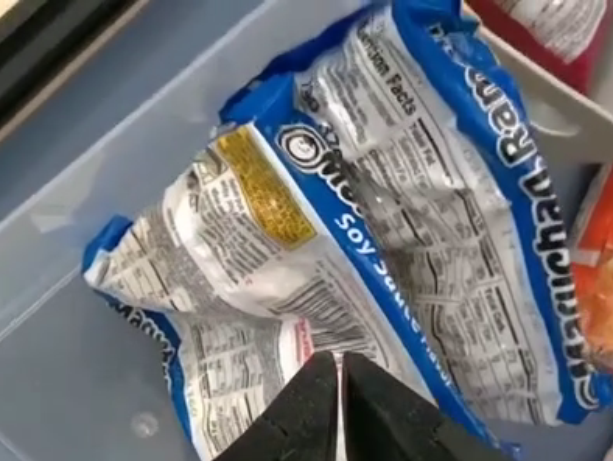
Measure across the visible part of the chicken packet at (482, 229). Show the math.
Actual span ~ 12.6 cm
Edge pixels: (322, 35), (611, 386)
Apparent span = sqrt((611 - 322)**2 + (386 - 35)**2) = 455 px
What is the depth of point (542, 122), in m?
0.186
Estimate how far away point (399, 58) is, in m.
0.118
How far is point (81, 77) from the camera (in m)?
0.205
